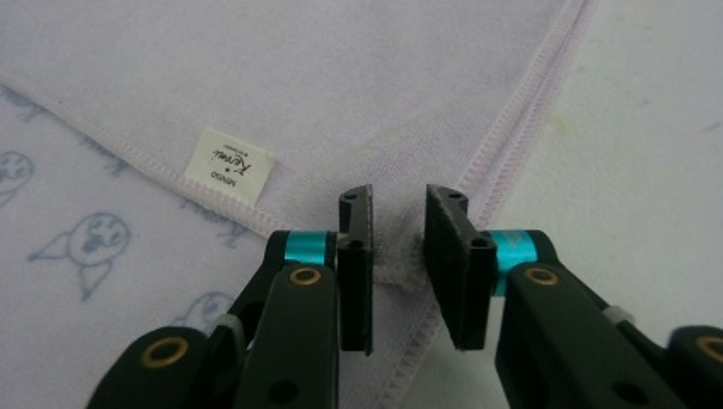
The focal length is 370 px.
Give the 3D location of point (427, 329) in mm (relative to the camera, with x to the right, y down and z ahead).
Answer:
(17, 32, 94)

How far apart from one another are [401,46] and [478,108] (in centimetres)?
4.6

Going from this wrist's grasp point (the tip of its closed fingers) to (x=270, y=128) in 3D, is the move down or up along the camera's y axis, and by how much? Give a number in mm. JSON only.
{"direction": "up", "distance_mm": 34}

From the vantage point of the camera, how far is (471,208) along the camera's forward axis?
107 mm

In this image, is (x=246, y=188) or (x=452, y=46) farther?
(x=452, y=46)

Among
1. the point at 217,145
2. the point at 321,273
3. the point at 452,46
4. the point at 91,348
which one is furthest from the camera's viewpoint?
the point at 452,46

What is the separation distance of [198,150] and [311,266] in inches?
3.39

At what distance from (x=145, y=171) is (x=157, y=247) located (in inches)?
1.26

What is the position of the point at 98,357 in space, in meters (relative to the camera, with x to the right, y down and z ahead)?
(-0.073, 0.042, 0.101)

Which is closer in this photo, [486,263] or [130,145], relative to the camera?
[486,263]

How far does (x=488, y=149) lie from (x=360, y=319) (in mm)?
84

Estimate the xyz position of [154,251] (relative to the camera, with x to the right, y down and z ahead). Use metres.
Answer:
(-0.065, 0.015, 0.117)

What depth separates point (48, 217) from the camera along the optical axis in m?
0.125

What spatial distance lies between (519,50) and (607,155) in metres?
0.060

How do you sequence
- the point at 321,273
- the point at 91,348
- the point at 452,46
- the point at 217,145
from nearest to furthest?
the point at 321,273, the point at 91,348, the point at 217,145, the point at 452,46

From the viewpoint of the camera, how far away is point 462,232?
0.074 m

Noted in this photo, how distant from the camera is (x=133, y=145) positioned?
0.453 feet

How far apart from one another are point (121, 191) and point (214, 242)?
4.2cm

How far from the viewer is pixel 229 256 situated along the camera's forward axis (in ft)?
0.377

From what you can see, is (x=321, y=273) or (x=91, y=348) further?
(x=91, y=348)

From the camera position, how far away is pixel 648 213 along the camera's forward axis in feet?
0.384

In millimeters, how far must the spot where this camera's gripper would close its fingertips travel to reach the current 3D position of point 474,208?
25

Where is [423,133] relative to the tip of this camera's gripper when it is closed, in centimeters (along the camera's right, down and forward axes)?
(1.4, -3.2, 2.2)

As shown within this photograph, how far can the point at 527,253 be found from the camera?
0.074 m

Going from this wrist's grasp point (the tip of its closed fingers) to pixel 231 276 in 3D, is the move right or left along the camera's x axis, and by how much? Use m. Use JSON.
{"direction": "left", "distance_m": 0.048}

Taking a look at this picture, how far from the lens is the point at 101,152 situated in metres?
0.138

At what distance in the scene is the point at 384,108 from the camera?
14.2cm
